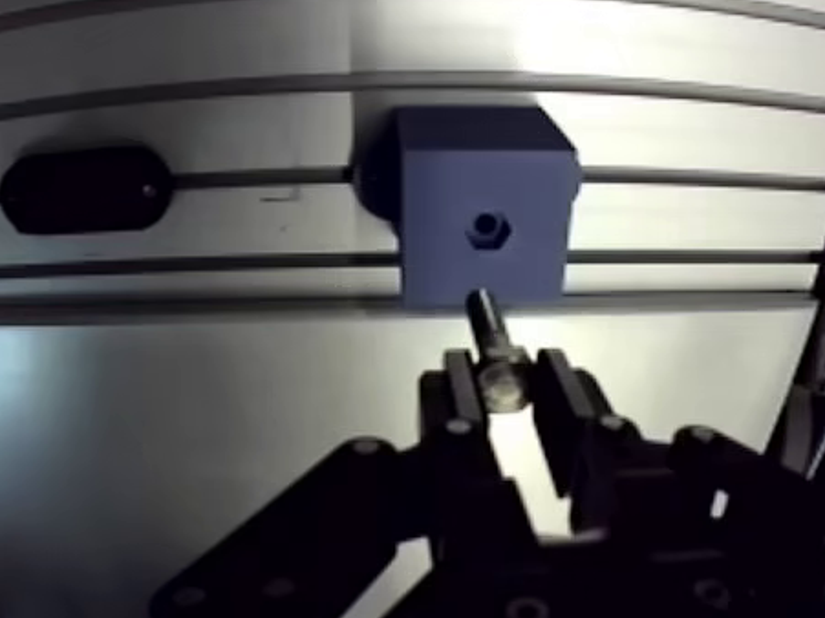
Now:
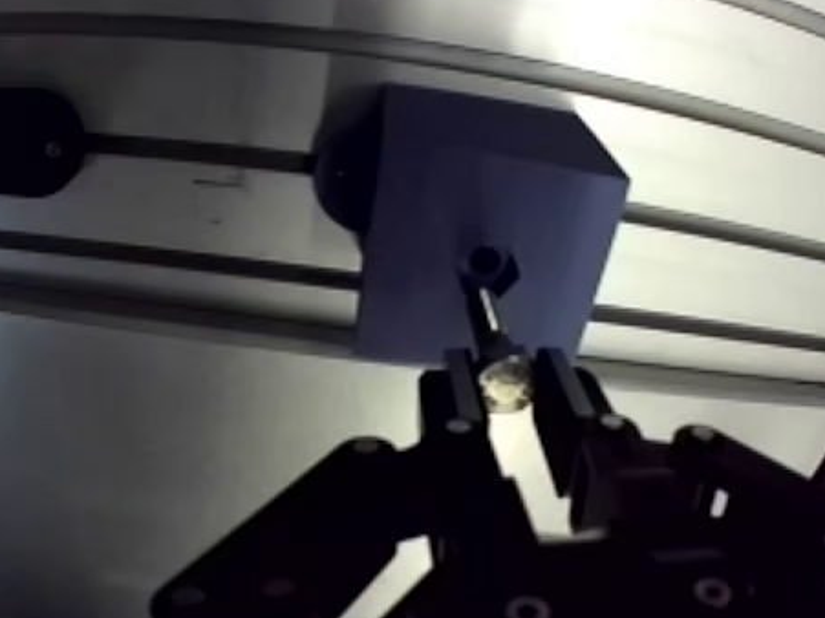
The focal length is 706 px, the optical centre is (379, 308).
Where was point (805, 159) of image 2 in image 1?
[732, 111]
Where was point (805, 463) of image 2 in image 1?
[784, 362]
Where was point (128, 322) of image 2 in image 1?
[222, 317]
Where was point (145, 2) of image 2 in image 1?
[206, 70]
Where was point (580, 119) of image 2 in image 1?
[543, 111]
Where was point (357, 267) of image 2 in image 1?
[395, 248]
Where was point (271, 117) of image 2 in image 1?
[314, 144]
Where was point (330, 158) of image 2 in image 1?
[363, 168]
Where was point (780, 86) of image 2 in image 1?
[700, 58]
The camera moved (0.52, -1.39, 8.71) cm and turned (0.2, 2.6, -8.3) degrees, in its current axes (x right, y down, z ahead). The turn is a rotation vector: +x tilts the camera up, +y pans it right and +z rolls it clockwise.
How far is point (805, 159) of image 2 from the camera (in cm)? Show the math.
In image 1: (732, 111)
Lens distortion: too large to triangulate
Depth ≈ 26.0 cm
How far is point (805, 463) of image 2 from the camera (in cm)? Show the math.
In image 1: (784, 362)
Lens distortion: too large to triangulate
Depth ≈ 33.8 cm
